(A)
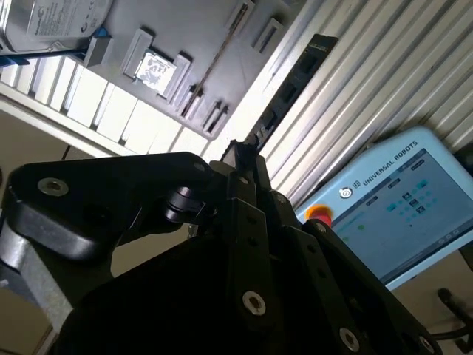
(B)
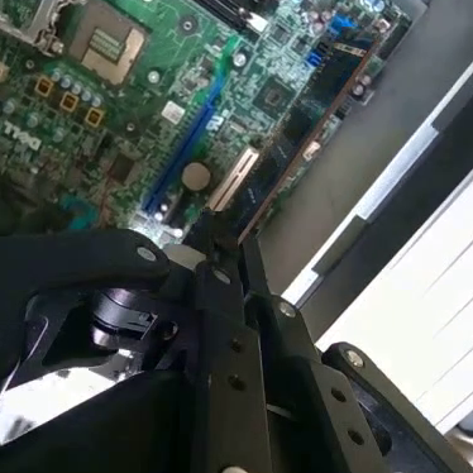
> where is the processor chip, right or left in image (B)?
left
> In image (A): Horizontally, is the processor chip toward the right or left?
left
